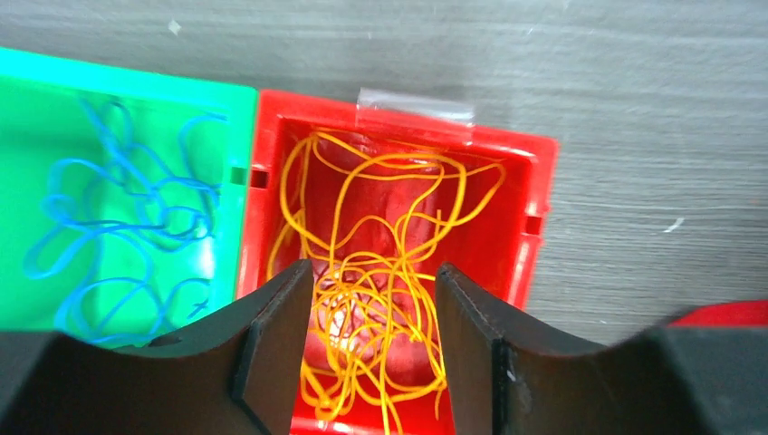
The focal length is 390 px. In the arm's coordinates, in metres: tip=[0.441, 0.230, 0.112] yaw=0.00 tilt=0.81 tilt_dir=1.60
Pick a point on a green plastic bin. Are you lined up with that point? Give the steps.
Green plastic bin: pixel (52, 86)
Where the gripper would land, going straight down: (377, 243)
Error right in the picture ~ -0.129 m
Error up in the picture ~ 0.072 m
Picture right, in the arm's axes = (cos(yaw), sin(yaw)) = (cos(0.00), sin(0.00)) = (1.000, 0.000)
Picture up, in the arm's axes = (-sin(yaw), cos(yaw)) = (0.000, 1.000)
Move = error right * picture right + error up * picture up = -0.129 * (1.000, 0.000) + 0.072 * (0.000, 1.000) = (-0.129, 0.072) m
New position = tip + move = (0.441, 0.230) + (-0.129, 0.072) = (0.312, 0.302) m
Length of the move = sqrt((-0.129)**2 + 0.072**2) = 0.148 m
Lined up (within 0.02 m)? 0.148 >= 0.02, so no
